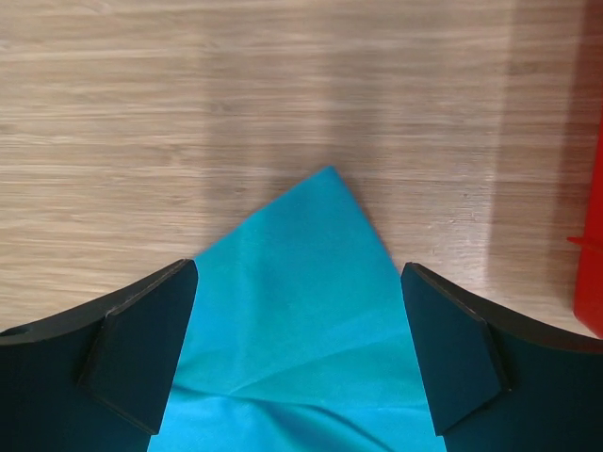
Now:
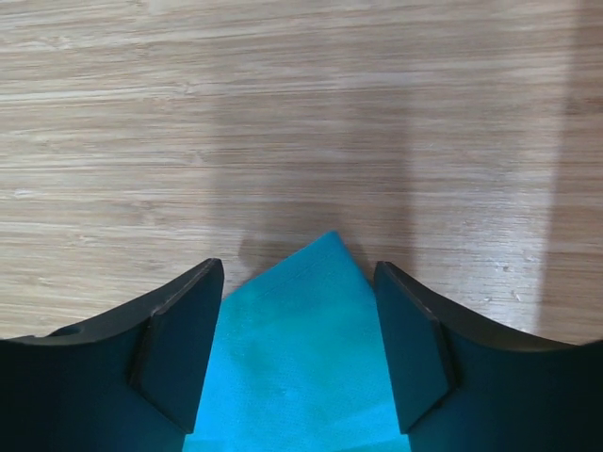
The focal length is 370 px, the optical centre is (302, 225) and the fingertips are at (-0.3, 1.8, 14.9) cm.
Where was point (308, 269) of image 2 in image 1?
[310, 198]
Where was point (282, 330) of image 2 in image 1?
[286, 250]
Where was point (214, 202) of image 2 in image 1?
[232, 145]
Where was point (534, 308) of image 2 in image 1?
[487, 227]
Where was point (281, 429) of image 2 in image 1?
[285, 337]
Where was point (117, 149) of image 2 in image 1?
[150, 100]
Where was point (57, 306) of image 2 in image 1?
[88, 240]
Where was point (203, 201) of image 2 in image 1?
[223, 144]
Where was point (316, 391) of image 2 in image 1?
[315, 303]
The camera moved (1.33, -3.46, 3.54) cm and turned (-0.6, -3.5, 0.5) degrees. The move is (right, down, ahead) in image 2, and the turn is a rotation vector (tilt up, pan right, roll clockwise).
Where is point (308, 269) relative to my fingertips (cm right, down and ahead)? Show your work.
Same point in image 1: (310, 198)
Lens distortion: small
Without the rotation = (310, 198) rotated by (0.6, 3.5, -0.5) degrees = (332, 194)
Shift in y = 194 - 269 = -75 px
Pixels from centre = 194 - 225 = -31 px
Depth = (focal length * move down - pixels from centre * move ahead) / shift = (370 * (-3.46) - (-31) * 3.54) / (-75) = (-1280.2 - (-109.74)) / (-75) = -1170.46 / (-75) = 15.6 cm
Right of the camera = (x - centre x) * depth / focal length = (308 - 302) * 15.6 / 370 = 0.3 cm
Down from the camera = (y - centre y) * depth / focal length = (269 - 225) * 15.6 / 370 = 1.9 cm
From the fingertips = (right, down, depth) - fingertips = (0.3, 1.9, 15.6) - (-0.3, 1.8, 14.9) = (0.6, 0.1, 0.7) cm
If I closed now, would that point be between the fingertips? yes
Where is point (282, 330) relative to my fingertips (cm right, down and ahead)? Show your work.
Same point in image 1: (286, 250)
Lens distortion: small
Without the rotation = (286, 250) rotated by (0.6, 3.5, -0.5) degrees = (309, 246)
Shift in y = 246 - 330 = -84 px
Pixels from centre = 246 - 225 = 21 px
Depth = (focal length * move down - pixels from centre * move ahead) / shift = (370 * (-3.46) - 21 * 3.54) / (-84) = (-1280.2 - 74.34) / (-84) = -1354.54 / (-84) = 16.1 cm
Right of the camera = (x - centre x) * depth / focal length = (282 - 302) * 16.1 / 370 = -0.9 cm
Down from the camera = (y - centre y) * depth / focal length = (330 - 225) * 16.1 / 370 = 4.6 cm
From the fingertips = (right, down, depth) - fingertips = (-0.9, 4.6, 16.1) - (-0.3, 1.8, 14.9) = (-0.6, 2.8, 1.2) cm
If I closed now, would that point be between the fingertips? no
